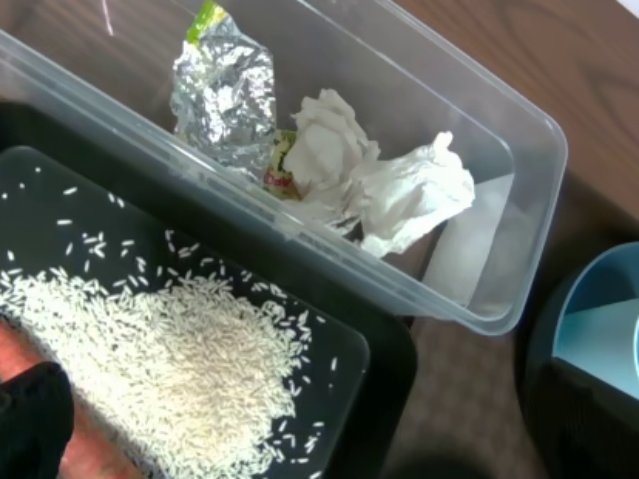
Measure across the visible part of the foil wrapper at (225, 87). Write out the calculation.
Actual span ~ 6.3 cm
Endpoints: (174, 62), (274, 111)
Span in the image = sqrt((274 - 174)**2 + (111 - 62)**2) = 111 px
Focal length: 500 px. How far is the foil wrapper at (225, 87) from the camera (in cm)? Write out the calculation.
Depth = focal length * actual span / span in the image = 500 * 6.3 / 111 = 28.4 cm
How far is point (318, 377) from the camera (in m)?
0.301
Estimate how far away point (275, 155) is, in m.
0.312
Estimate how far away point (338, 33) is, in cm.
28.8
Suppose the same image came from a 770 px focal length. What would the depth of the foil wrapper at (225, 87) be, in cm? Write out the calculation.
Depth = focal length * actual span / span in the image = 770 * 6.3 / 111 = 43.7 cm
